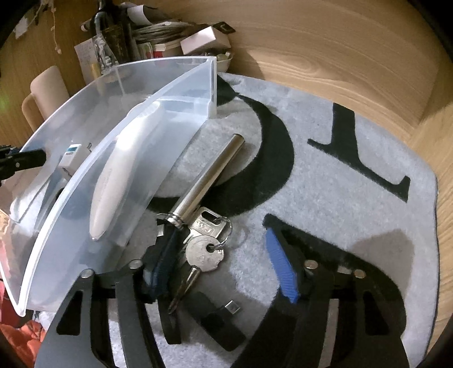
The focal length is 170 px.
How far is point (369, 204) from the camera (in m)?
0.13
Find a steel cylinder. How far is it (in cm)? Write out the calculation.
Position in the image: (209, 181)
Opposite edges: (198, 174), (213, 184)
Apparent span = sqrt((213 - 198)^2 + (184 - 174)^2) = 18 px
Actual span: about 1.4 cm
Depth = focal length * actual span / apparent span = 170 * 1.4 / 18 = 13.2 cm
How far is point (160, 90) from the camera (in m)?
0.10
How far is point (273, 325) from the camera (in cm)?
8.1
